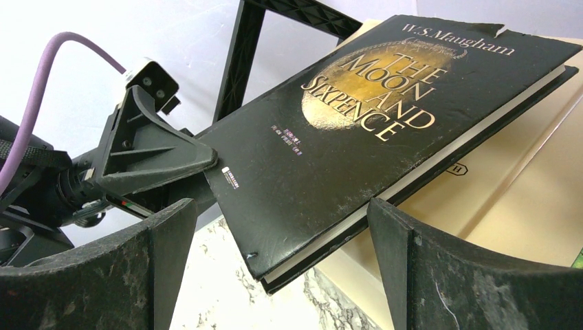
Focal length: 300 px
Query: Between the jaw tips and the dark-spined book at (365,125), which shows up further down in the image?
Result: The jaw tips.
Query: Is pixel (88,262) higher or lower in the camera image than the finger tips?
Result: Lower.
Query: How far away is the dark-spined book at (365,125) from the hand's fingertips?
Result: 7.1 cm.
